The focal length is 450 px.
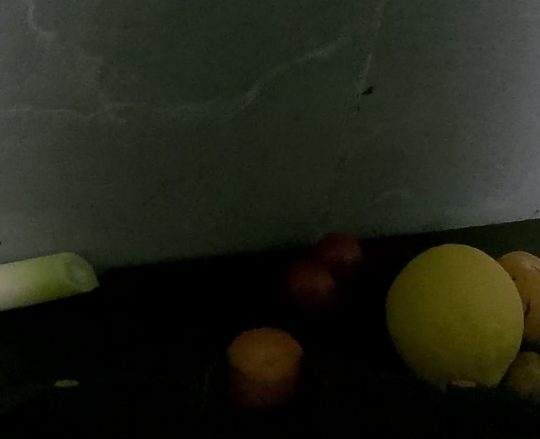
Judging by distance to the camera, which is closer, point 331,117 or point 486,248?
point 331,117

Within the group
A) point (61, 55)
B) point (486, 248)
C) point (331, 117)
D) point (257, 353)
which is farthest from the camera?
point (486, 248)

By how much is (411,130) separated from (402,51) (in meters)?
0.039

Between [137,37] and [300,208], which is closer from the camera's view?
[137,37]

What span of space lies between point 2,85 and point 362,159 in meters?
0.144

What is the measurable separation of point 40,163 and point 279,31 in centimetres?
9.6

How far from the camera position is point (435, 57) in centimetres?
15.8

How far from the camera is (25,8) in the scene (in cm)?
10.8

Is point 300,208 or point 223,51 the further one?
point 300,208

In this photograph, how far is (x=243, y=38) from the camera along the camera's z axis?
13.7cm

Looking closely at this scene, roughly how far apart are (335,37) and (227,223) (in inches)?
3.59

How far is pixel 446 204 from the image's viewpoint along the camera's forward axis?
0.224 m

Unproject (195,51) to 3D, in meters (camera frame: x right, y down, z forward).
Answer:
(-0.024, -0.054, 0.136)

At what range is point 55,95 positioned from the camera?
0.132 meters

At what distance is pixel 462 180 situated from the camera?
214 mm

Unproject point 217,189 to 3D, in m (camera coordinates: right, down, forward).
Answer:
(-0.021, -0.012, 0.180)

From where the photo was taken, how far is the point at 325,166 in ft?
0.610

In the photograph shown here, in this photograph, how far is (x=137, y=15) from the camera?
4.79 inches

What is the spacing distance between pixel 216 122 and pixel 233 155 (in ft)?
0.056

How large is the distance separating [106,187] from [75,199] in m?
0.014

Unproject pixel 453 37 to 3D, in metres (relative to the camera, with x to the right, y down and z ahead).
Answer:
(0.070, -0.071, 0.152)

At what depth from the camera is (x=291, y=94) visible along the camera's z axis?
157 mm

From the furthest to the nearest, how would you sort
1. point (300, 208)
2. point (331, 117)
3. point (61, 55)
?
point (300, 208) > point (331, 117) > point (61, 55)
